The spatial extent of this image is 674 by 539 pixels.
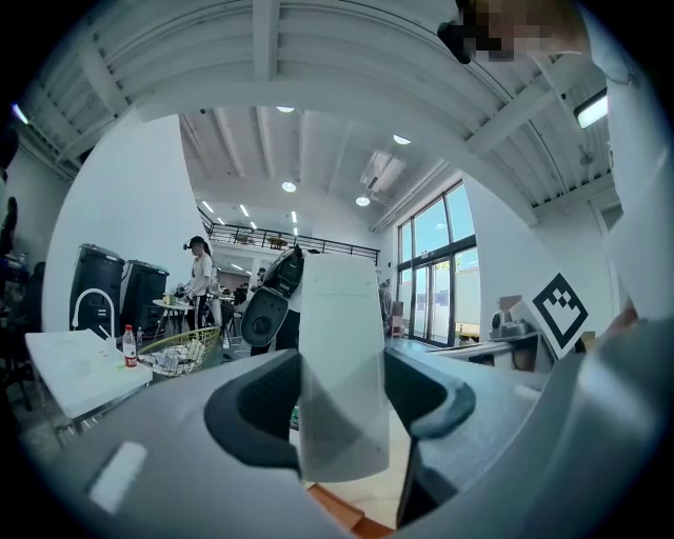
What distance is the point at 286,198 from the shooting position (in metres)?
6.21

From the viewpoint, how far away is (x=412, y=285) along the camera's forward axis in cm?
489.6

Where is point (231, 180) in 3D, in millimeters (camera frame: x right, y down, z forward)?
(-4686, -4054, 5654)

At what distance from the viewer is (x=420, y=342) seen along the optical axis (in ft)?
13.30

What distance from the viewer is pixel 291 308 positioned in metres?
1.28

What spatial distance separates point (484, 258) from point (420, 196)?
291.4cm

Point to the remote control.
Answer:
(340, 358)

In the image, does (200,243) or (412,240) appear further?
(412,240)

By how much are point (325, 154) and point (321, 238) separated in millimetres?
3110

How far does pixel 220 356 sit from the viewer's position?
1690 millimetres

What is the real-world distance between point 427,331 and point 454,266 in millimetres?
1902

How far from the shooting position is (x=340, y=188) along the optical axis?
237.65 inches

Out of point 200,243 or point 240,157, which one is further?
point 240,157

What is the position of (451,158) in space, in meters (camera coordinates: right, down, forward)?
(1.032, -1.046, 1.089)

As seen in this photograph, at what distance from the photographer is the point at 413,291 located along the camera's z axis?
4.84 metres

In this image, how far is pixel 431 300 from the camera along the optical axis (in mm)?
4069

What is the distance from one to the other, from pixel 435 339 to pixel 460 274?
1816mm

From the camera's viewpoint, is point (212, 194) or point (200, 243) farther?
point (212, 194)
